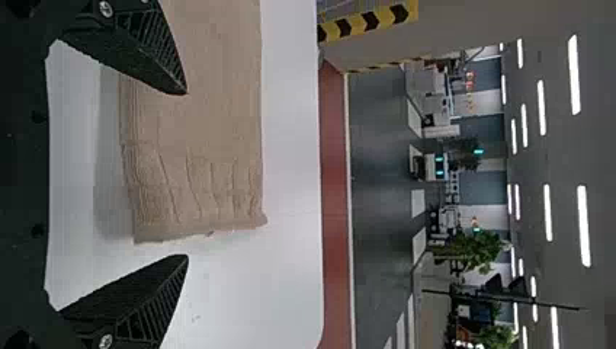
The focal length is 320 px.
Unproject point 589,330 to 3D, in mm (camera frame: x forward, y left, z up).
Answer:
(4916, -4327, -2467)

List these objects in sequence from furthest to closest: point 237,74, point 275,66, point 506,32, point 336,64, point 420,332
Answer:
point 420,332, point 336,64, point 506,32, point 275,66, point 237,74

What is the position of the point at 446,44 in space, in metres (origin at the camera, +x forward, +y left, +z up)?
(2.372, -1.014, 0.975)

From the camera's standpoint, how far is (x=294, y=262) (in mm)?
444

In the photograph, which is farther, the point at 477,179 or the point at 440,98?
the point at 477,179

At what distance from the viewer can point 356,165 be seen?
340.1 centimetres

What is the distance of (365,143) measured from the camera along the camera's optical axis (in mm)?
3689

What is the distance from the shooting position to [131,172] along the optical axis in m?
0.241

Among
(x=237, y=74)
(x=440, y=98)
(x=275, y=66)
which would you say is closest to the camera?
(x=237, y=74)

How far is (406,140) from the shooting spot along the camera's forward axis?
6120mm

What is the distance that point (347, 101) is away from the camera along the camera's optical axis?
3.206 metres

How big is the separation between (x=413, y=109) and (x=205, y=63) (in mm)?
7269

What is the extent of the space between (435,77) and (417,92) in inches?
17.25

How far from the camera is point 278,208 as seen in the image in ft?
1.370

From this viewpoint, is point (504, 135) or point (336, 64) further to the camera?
point (504, 135)

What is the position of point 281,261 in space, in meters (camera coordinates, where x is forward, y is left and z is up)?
(0.415, 0.042, -0.116)

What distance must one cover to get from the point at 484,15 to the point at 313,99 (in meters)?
2.012

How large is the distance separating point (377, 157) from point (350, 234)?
1.377m

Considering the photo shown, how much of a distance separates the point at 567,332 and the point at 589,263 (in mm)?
2175

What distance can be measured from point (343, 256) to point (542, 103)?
6.740 meters

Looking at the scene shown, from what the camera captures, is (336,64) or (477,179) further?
(477,179)

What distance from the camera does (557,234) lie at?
637.7 centimetres

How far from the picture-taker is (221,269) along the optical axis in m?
0.321
